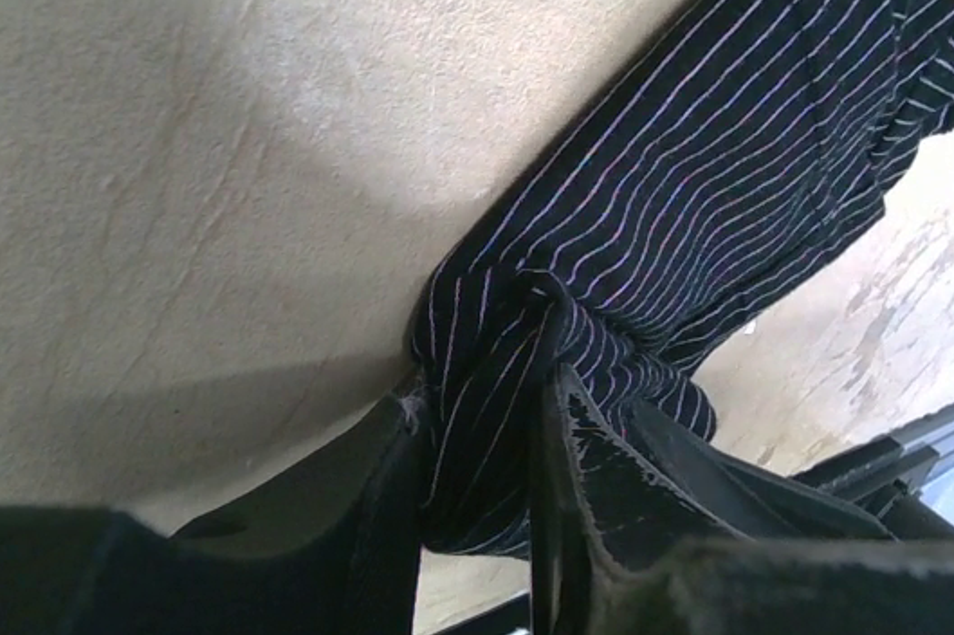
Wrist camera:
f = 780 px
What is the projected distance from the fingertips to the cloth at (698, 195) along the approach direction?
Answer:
4.1 centimeters in the pointing direction.
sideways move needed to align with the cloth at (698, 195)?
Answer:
Should be 4.3 centimeters right.
